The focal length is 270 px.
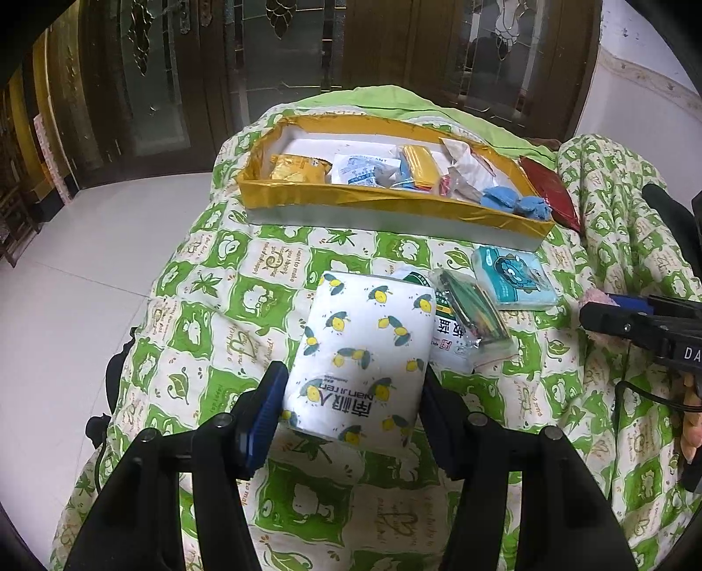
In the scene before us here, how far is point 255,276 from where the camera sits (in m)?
0.185

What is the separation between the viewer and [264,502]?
9.9 centimetres

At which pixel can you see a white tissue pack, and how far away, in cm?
[363, 346], 10.6 cm

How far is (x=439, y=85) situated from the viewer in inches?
30.21

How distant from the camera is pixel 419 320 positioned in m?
0.110

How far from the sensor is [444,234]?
0.739 ft

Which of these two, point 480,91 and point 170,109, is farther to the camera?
point 170,109

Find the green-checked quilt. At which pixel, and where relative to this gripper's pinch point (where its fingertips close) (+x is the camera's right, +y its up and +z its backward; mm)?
(263, 281), offset (-61, 45, -52)

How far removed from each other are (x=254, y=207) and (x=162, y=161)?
1.590 metres

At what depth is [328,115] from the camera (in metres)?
0.297

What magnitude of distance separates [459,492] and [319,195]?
0.709 ft

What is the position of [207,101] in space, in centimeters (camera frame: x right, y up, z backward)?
(-67.7, 92.3, -89.8)

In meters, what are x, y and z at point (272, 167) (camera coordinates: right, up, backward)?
(-0.083, 0.137, -0.257)

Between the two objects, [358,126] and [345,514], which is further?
[358,126]

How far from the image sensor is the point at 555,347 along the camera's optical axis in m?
0.174

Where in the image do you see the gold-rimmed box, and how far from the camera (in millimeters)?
[395, 206], 199 millimeters

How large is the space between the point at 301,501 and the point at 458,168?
305mm

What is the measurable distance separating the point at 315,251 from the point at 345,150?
0.189m

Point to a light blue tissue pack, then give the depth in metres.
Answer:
(513, 276), 0.188 metres

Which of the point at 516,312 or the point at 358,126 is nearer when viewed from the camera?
the point at 516,312

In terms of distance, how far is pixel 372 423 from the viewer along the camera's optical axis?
9.3 centimetres
